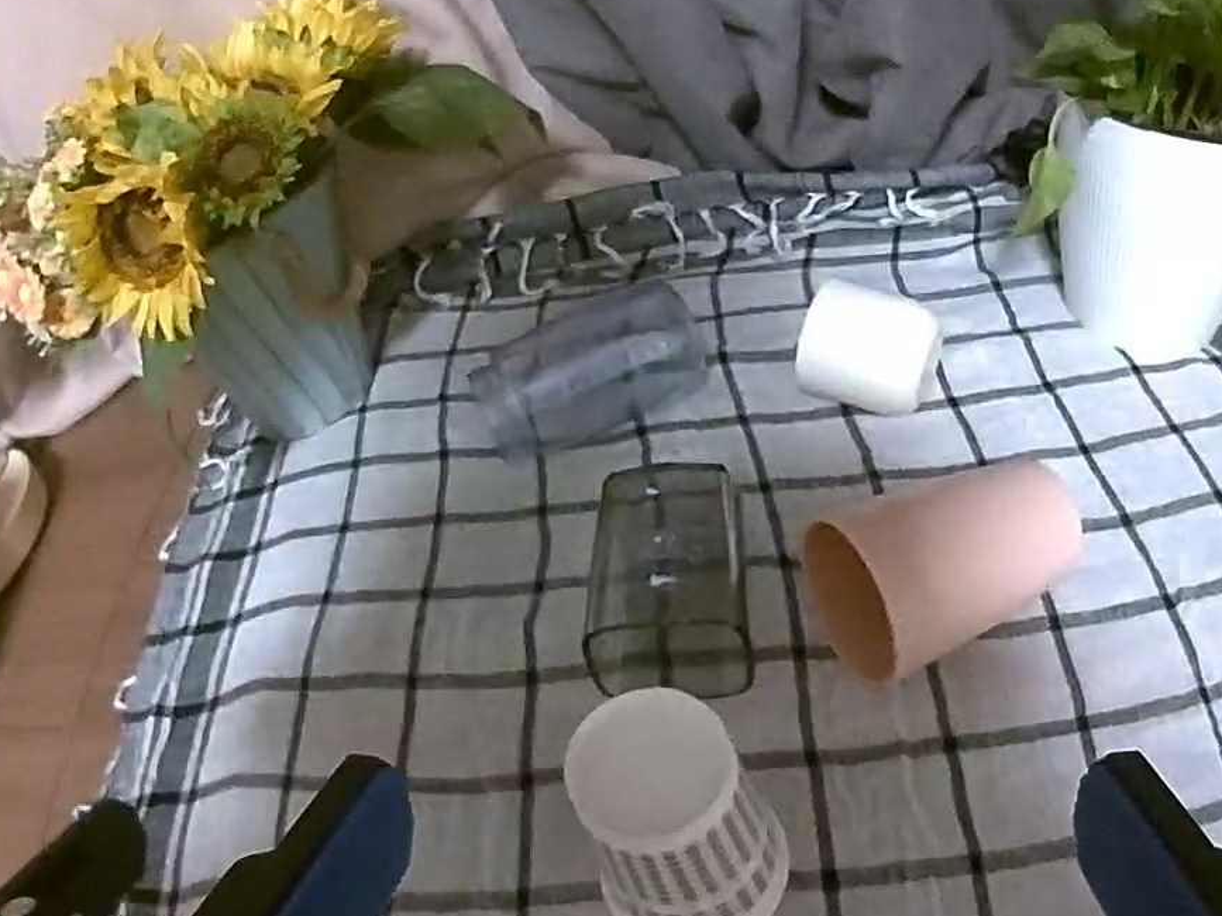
**Let's figure out how wide the pink cup at pixel (921, 571) is. Report lengths in mm.**
65 mm

**Guess the length of the pink cup at pixel (921, 571). Report lengths in mm.**
121 mm

**Need depth of the white cup at pixel (694, 844) from the camera. Report lengths in mm.**
241 mm

**Calculate the distance from the white cup at pixel (694, 844) to the pink cup at pixel (921, 571). Report lengths in mm.**
137 mm

**Which is closer to where the photo was taken from, the green plant at pixel (1202, 62) or the pink cup at pixel (921, 571)?**
the pink cup

